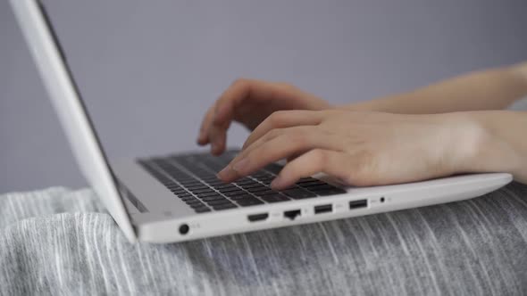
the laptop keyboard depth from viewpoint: 66.1 centimeters
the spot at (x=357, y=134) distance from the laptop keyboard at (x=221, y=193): 10.4 centimeters
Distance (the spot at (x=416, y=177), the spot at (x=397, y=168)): 1.7 centimeters
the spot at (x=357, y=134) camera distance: 66.3 centimeters
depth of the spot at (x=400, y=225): 63.5 centimeters
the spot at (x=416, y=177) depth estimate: 63.7 centimeters
